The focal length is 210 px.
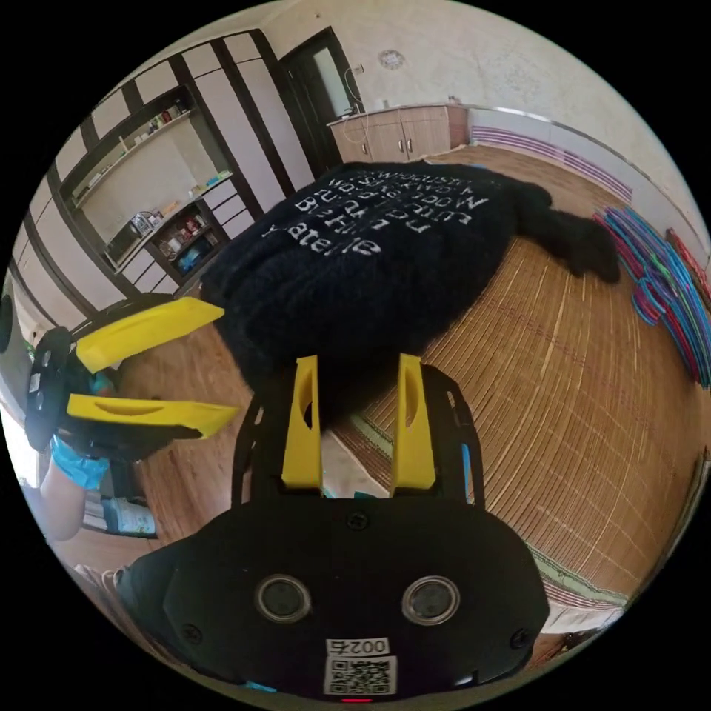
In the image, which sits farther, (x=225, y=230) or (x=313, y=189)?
(x=225, y=230)

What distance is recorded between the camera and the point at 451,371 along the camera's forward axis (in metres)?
0.185

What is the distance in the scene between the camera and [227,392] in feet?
3.391

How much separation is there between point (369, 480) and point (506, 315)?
22.3 centimetres

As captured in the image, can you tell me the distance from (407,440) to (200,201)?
3.109m

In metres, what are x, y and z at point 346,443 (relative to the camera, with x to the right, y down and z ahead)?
(-0.010, 0.074, 0.174)

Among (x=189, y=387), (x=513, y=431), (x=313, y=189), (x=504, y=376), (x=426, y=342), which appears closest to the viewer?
(x=513, y=431)

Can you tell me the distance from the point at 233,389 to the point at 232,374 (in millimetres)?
107

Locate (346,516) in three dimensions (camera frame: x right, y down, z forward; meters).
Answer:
(-0.003, 0.041, 0.045)

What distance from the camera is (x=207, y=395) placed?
3.496ft

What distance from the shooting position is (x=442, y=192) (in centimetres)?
33.9

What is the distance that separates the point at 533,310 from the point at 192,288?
3.176 m

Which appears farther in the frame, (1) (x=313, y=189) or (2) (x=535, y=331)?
(1) (x=313, y=189)

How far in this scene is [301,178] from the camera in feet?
7.458

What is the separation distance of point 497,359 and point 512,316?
0.210 ft

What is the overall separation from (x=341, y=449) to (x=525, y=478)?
0.162 meters

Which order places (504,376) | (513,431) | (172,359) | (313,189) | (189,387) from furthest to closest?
1. (172,359)
2. (189,387)
3. (313,189)
4. (504,376)
5. (513,431)

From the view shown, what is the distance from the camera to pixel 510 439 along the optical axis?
0.456 ft

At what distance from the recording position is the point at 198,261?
2.117 metres

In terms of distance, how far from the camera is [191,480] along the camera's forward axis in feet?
2.545

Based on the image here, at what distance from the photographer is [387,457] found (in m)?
0.160

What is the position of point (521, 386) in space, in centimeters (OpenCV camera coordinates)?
(15.4, 2.6, 15.8)

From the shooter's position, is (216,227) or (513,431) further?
(216,227)
